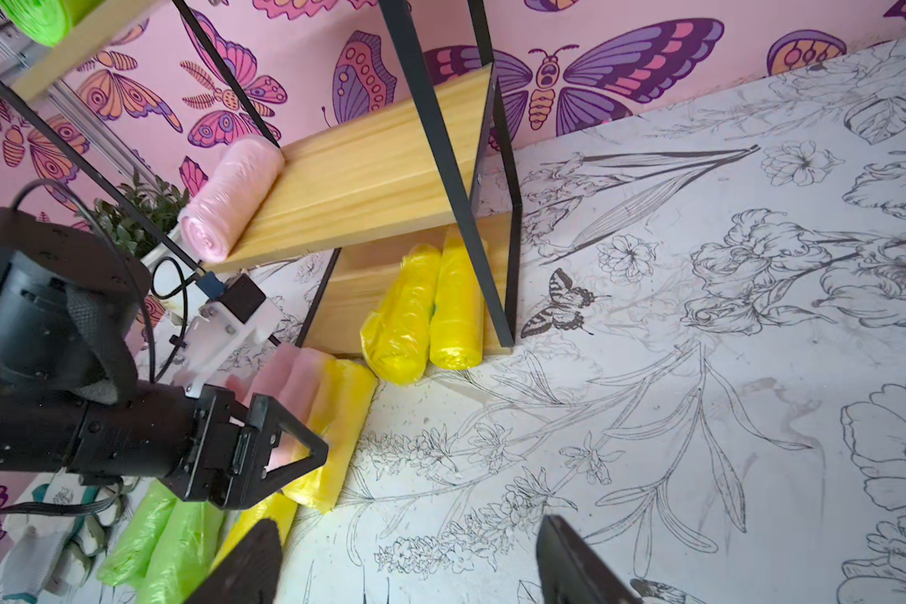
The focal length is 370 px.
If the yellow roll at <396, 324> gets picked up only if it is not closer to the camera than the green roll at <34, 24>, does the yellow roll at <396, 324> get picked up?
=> Yes.
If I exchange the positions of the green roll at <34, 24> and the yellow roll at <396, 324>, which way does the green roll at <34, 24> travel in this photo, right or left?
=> Right.
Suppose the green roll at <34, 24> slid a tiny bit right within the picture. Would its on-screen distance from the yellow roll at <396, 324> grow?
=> No.
